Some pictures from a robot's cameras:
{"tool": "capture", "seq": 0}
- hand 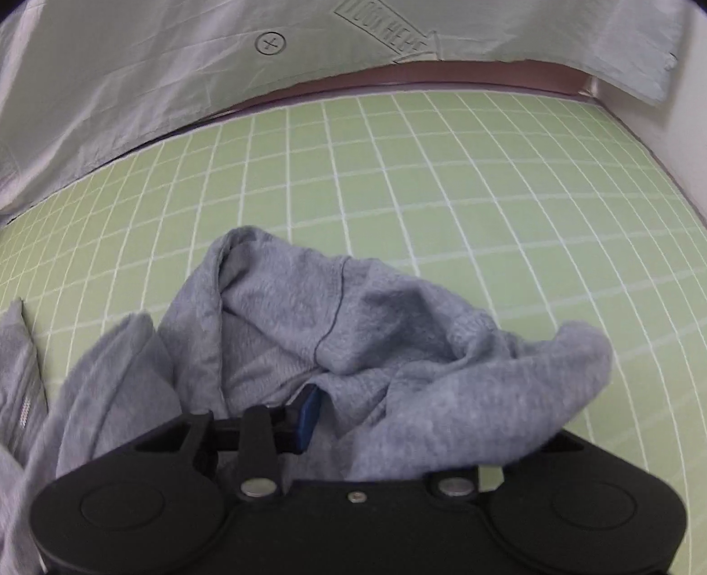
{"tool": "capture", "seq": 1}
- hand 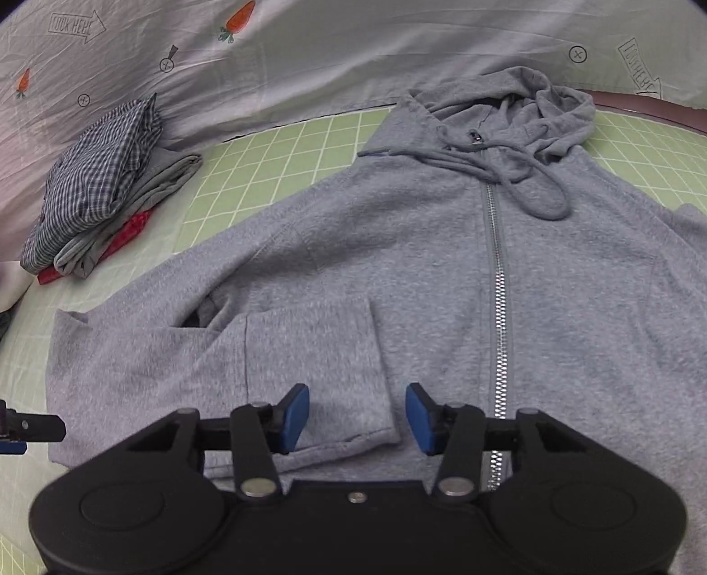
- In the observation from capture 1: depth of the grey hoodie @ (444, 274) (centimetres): 20
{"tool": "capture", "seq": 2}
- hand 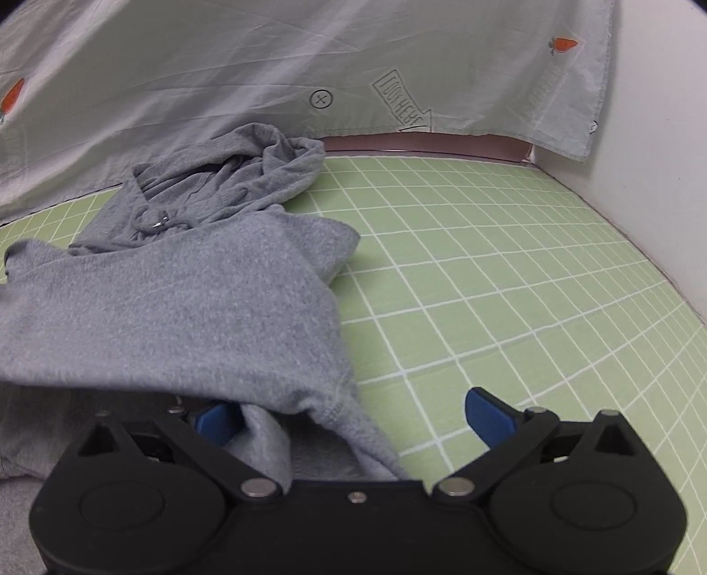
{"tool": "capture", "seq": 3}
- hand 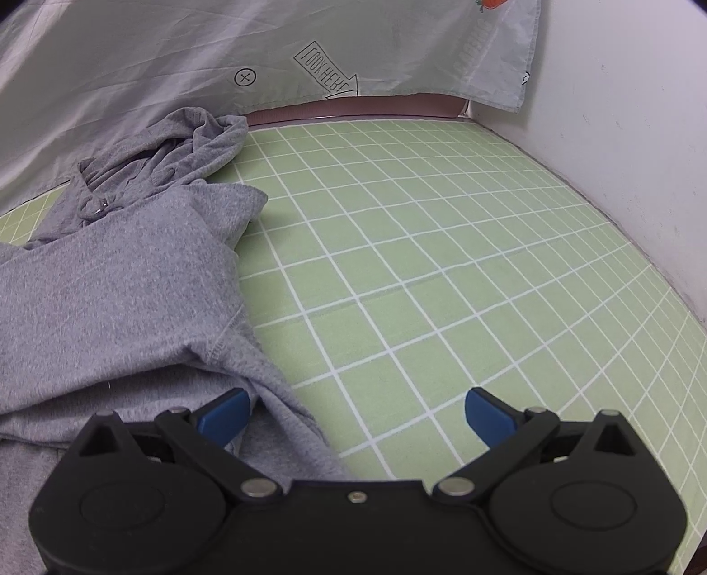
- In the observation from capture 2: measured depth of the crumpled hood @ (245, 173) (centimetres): 34
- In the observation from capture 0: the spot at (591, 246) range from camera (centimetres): 21
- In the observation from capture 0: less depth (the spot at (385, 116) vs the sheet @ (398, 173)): sheet @ (398, 173)
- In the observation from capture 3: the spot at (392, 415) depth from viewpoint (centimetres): 18
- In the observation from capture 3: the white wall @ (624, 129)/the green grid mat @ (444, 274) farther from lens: white wall
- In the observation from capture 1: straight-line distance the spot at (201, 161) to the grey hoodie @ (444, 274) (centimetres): 38
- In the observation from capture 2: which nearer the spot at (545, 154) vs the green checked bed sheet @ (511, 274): green checked bed sheet @ (511, 274)
